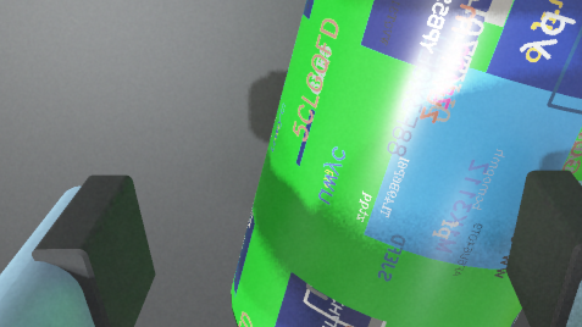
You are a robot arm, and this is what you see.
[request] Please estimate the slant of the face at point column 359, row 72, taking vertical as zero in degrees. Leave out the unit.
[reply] 50
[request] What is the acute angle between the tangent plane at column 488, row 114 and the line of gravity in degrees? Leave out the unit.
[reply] 85
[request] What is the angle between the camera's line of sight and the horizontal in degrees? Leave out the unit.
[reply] 67
